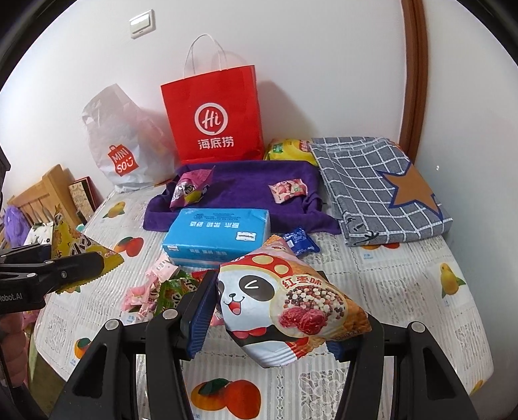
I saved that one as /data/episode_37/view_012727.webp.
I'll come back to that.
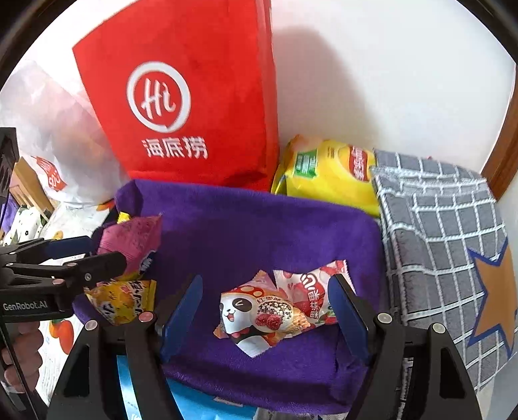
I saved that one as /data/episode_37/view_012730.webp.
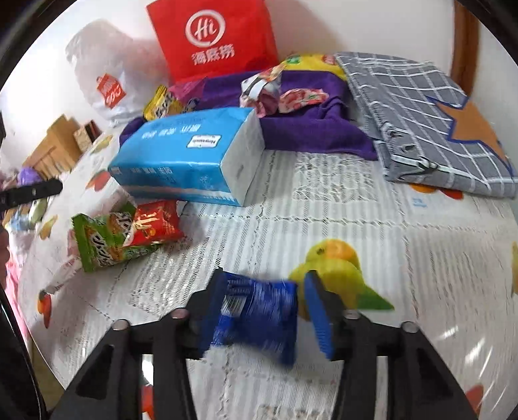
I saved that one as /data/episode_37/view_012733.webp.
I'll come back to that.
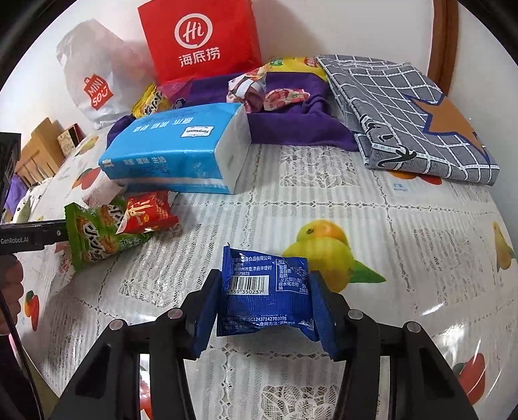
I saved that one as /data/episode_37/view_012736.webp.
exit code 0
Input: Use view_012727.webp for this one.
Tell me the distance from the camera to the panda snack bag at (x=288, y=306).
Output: ~6.8 centimeters.
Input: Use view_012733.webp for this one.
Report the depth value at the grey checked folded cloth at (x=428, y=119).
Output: ~19.2 centimeters.
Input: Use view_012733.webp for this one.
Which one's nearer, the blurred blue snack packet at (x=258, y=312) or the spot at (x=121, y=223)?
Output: The blurred blue snack packet at (x=258, y=312).
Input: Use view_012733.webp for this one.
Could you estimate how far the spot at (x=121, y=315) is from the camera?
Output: ~13.2 centimeters.
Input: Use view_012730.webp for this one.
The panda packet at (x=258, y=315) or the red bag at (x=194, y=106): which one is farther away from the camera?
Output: The red bag.
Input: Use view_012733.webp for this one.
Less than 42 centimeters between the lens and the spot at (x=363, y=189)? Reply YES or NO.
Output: YES.
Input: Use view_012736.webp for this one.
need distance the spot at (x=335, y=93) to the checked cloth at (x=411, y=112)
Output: ~13.3 centimeters.
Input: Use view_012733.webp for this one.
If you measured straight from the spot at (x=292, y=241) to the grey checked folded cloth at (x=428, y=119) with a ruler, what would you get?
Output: ~26.3 centimeters.
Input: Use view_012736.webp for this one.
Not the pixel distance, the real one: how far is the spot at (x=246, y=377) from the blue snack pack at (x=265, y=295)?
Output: ~6.0 centimeters.
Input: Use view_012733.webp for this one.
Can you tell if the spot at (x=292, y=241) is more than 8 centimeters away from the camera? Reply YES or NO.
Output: YES.
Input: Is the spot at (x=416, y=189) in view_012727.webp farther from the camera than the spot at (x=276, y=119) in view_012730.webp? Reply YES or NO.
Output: YES.
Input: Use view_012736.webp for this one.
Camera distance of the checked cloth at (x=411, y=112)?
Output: ~23.5 centimeters.
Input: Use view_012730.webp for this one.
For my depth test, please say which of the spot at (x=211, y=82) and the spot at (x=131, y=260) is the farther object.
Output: The spot at (x=131, y=260).
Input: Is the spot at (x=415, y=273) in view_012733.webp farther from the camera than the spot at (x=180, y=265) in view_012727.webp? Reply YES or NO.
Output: NO.
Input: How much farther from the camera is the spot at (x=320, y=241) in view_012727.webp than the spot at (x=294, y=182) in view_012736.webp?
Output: 13.9 centimeters.
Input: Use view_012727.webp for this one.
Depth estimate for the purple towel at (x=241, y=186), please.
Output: ~47.7 centimeters.
